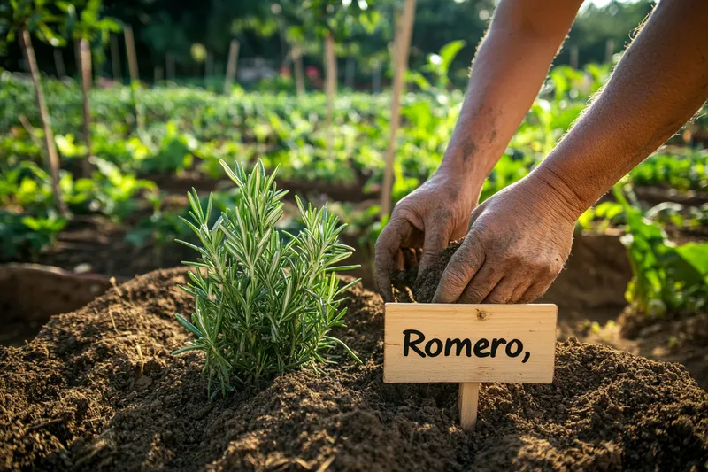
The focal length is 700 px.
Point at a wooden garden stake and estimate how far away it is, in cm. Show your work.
Position in the image: (45, 123)
Endpoints: (26, 29), (63, 215)
Span in the image = sqrt((63 - 26)^2 + (215 - 29)^2) = 190 px
True span ≈ 75.0 cm
Depth = focal length * true span / span in the image = 700 * 75.0 / 190 = 276.3 cm
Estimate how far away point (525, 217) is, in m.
1.054
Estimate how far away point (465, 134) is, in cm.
132.5
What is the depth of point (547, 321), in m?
1.034
